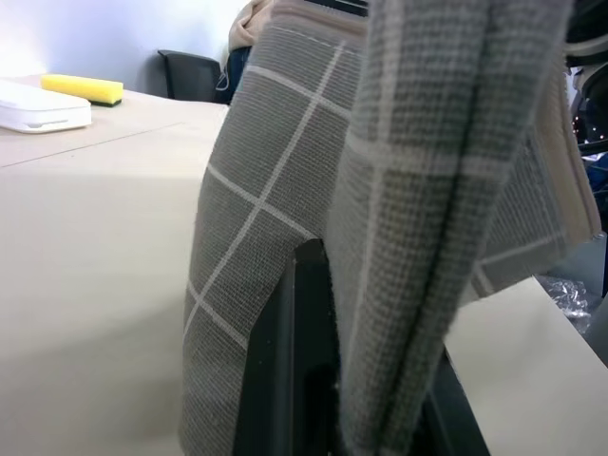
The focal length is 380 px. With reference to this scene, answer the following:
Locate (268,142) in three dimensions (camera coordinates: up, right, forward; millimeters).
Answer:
(24, -10, 103)

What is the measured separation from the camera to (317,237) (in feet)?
0.300

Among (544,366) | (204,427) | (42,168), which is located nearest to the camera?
(204,427)

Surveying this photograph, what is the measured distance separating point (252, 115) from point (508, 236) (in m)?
0.076

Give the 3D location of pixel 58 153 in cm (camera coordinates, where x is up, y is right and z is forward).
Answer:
(7.3, -23.3, 35.3)

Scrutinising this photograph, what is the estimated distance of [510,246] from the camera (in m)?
0.096

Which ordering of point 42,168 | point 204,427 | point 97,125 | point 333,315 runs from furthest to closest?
point 97,125, point 42,168, point 204,427, point 333,315

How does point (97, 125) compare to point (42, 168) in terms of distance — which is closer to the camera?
point (42, 168)

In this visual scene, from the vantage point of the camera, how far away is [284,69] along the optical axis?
103 mm

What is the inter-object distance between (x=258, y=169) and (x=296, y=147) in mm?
12

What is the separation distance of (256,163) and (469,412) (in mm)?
76

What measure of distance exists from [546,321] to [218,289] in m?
0.229

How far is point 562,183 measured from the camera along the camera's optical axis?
0.320ft

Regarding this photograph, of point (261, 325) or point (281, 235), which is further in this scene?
point (281, 235)

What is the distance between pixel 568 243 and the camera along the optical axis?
10.1 centimetres

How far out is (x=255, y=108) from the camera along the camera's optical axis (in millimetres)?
106

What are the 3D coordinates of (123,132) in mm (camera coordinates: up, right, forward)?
(121, -222, 461)

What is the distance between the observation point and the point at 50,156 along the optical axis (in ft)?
1.121

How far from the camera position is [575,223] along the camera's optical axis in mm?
100

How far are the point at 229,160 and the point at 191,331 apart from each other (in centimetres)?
4.9

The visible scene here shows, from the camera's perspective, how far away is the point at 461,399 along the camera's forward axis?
6.3cm

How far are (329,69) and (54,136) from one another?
414mm

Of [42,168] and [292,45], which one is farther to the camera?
[42,168]
